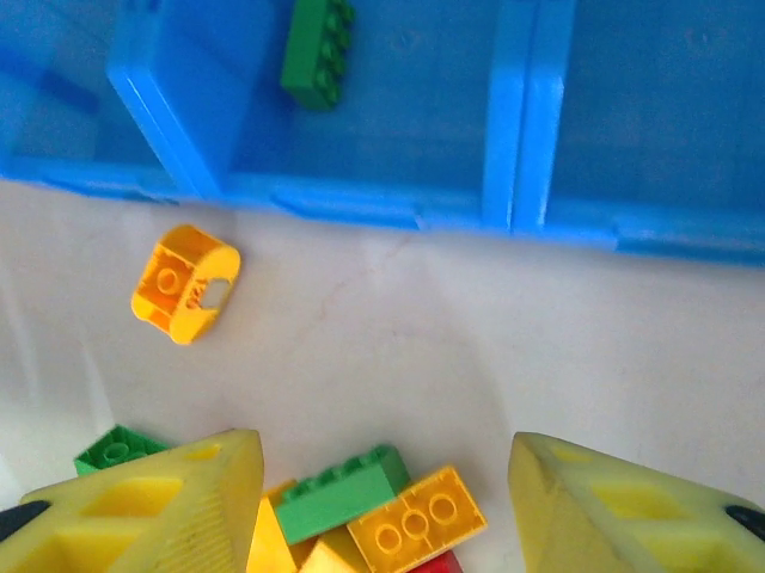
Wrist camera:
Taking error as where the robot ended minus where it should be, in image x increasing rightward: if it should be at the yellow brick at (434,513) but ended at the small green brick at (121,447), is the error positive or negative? Negative
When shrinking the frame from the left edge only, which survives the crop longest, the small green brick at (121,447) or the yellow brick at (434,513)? The yellow brick
